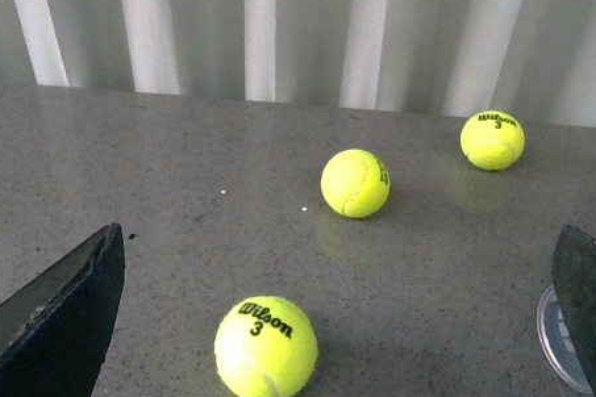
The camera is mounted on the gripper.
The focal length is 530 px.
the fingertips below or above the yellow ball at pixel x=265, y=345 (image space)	above
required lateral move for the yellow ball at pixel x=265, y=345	left
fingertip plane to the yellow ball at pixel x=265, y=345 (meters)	0.137
